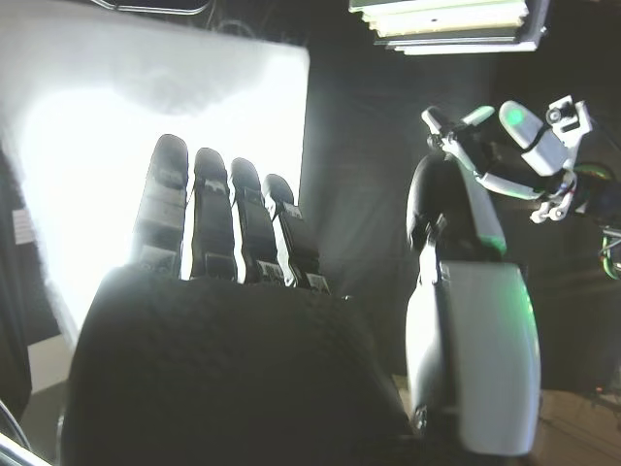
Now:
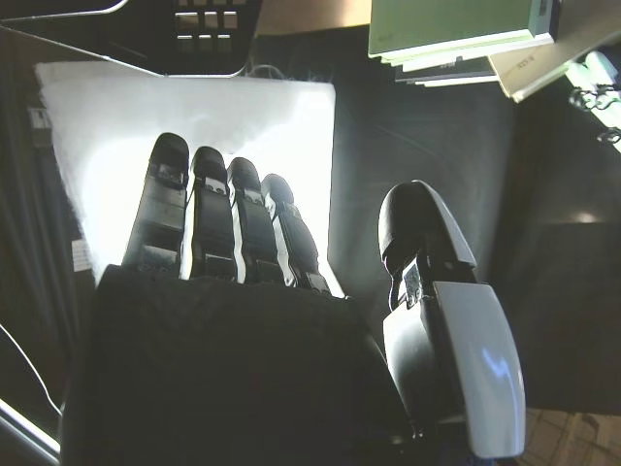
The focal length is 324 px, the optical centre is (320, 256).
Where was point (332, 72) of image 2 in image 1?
[307, 36]
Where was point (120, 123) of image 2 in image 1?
[65, 72]
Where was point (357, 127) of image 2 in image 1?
[330, 98]
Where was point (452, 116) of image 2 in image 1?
[427, 92]
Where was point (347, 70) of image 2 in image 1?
[322, 35]
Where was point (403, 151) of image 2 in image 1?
[376, 126]
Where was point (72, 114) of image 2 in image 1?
[5, 57]
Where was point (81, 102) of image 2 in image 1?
[17, 43]
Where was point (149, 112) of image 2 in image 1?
[100, 61]
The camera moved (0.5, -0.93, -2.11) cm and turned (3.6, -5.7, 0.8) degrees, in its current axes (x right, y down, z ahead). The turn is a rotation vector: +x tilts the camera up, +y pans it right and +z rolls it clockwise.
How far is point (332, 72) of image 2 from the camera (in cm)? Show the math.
In image 1: (307, 36)
Lens distortion: small
With the camera's turn undone = (307, 36) rotated by (-3.6, 5.7, -0.8) degrees = (336, 64)
Shift in y = 64 - 72 = -8 px, too small to triangulate
Depth ≈ 82.4 cm
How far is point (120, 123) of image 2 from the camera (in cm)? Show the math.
In image 1: (65, 72)
Lens distortion: too large to triangulate
Depth ≈ 43.1 cm
